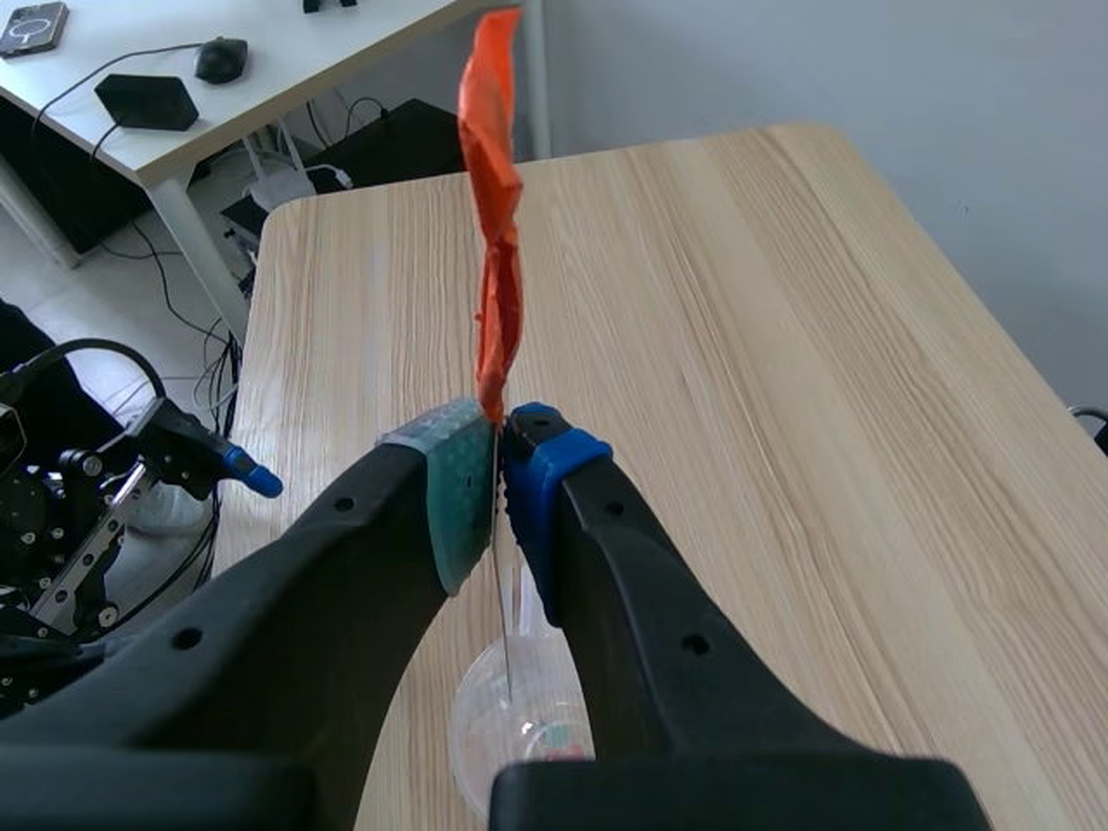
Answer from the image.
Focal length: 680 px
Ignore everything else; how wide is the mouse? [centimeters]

Somewhere near 6.2 centimetres.

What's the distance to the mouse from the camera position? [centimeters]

Roughly 87.9 centimetres from the viewpoint.

